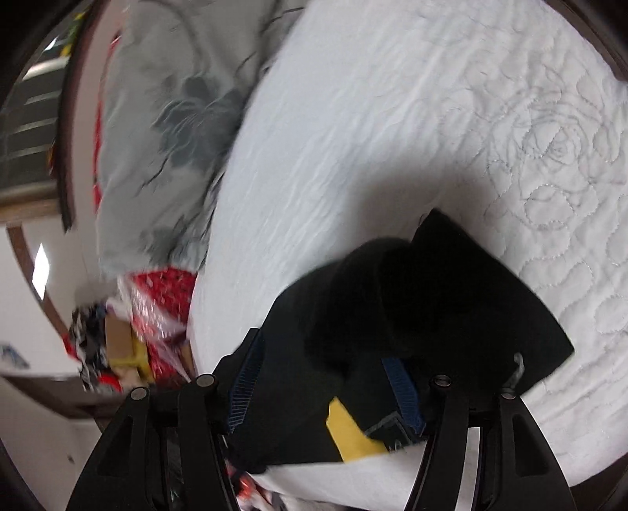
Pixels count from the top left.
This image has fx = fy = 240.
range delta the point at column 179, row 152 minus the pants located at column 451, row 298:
19 centimetres
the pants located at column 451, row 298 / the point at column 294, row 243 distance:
14 centimetres
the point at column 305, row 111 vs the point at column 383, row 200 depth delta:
5 centimetres
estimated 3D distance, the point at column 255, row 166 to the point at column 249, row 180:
2 centimetres
